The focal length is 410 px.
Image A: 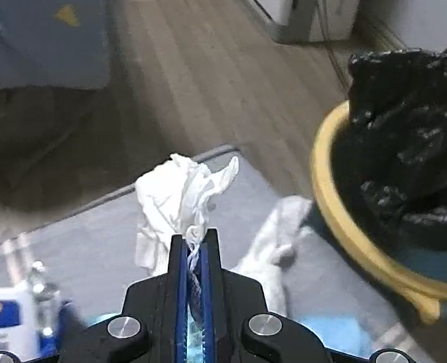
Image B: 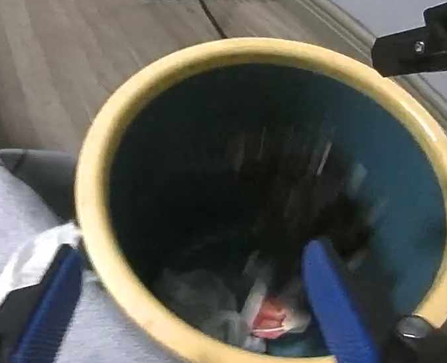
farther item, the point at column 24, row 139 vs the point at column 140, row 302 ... The point at column 24, row 139
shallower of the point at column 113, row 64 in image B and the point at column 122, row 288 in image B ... The point at column 122, row 288 in image B
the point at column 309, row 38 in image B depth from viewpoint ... 30.7 inches
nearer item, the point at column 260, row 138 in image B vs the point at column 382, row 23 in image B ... The point at column 260, row 138 in image B
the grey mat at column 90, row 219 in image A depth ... 13.4 inches
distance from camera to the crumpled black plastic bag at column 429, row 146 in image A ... 9.6 inches
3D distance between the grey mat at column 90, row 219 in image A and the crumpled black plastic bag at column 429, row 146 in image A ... 10.8 inches
